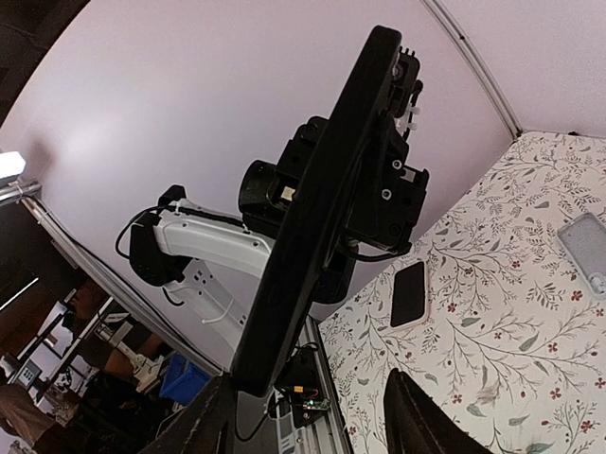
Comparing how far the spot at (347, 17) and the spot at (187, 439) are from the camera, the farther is the spot at (347, 17).
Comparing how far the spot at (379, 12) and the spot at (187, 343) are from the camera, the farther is the spot at (187, 343).
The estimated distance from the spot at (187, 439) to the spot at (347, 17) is 0.748 m.
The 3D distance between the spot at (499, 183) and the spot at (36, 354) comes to 4.191 m.
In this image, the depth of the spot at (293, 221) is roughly 0.094 m.
